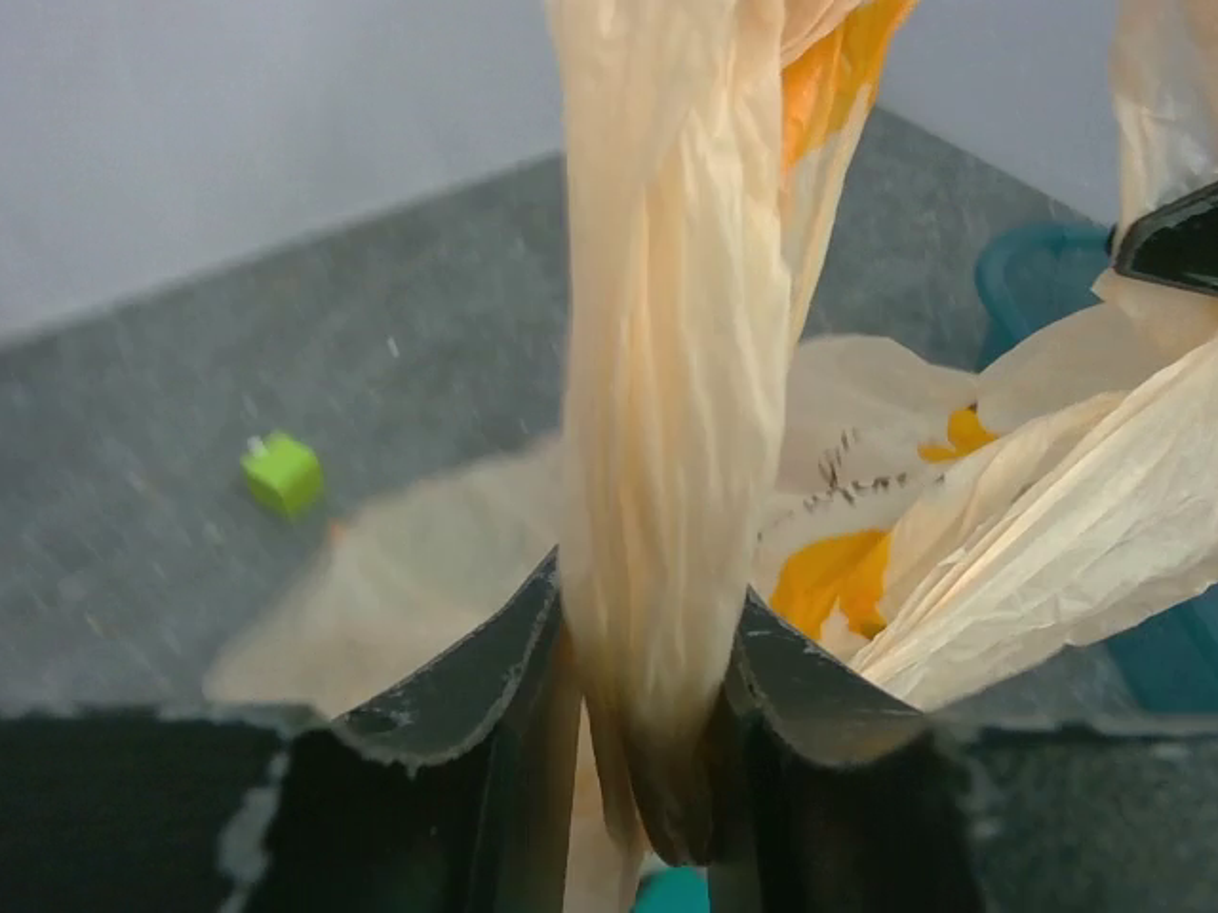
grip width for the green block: 38 millimetres
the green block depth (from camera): 385 millimetres
